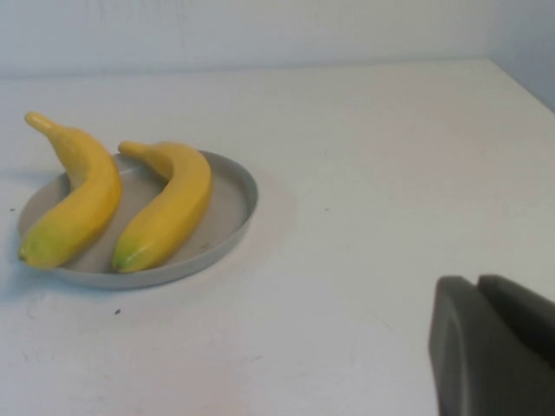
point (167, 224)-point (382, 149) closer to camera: point (167, 224)
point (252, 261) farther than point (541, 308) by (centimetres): 29.2
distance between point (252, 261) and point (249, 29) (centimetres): 46.4
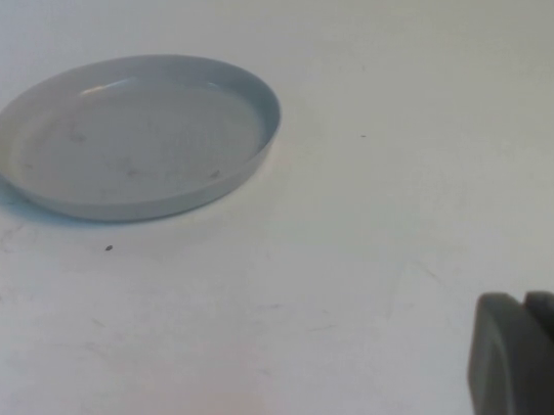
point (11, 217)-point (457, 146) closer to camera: point (11, 217)
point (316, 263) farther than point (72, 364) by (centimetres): 5.2
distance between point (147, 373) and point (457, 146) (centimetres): 26.1
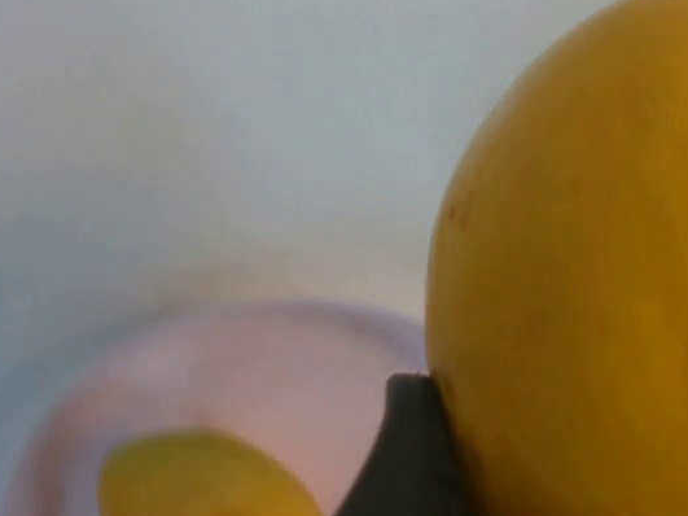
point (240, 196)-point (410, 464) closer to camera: point (410, 464)
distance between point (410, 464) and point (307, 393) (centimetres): 16.9
